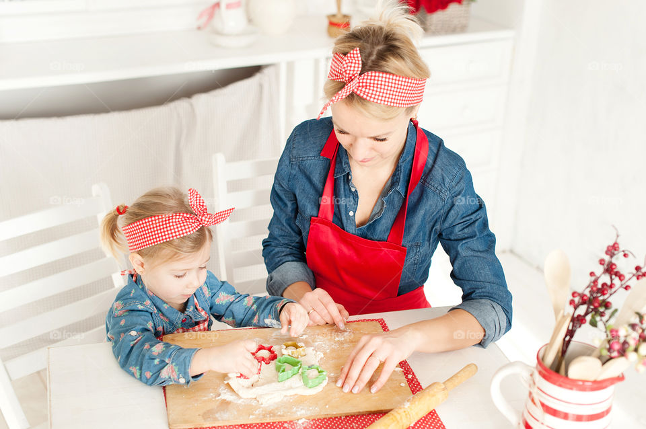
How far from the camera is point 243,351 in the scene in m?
1.01

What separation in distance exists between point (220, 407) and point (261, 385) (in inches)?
3.2

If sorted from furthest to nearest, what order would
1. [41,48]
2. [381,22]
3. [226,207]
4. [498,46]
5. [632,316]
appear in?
[498,46]
[41,48]
[226,207]
[381,22]
[632,316]

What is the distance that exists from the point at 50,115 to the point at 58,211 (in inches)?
39.0

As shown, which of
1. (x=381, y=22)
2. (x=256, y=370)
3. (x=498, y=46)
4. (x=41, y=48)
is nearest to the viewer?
(x=256, y=370)

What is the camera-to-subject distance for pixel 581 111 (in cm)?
253

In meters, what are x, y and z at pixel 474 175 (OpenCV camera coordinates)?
(0.72, -0.19, 2.84)

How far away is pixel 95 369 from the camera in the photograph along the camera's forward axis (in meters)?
1.07

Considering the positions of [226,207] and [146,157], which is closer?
[226,207]

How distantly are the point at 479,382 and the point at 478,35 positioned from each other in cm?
181

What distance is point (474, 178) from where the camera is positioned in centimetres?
282

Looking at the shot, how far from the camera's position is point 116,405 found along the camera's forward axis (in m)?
0.98

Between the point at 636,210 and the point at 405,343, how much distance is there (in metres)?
1.70

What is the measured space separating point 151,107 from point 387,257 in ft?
4.04

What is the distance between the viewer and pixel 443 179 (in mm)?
1320

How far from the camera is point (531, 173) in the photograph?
288 centimetres

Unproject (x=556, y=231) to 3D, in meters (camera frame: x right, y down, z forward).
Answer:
(1.10, 0.08, 2.78)

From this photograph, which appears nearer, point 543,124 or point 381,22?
point 381,22

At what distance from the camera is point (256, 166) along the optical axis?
68.8 inches

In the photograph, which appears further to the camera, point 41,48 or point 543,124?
point 543,124

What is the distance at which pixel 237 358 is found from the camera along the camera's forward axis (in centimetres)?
100

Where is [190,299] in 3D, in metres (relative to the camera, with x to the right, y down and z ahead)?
(-0.28, 0.18, 1.24)

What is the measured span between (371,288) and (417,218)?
0.22m
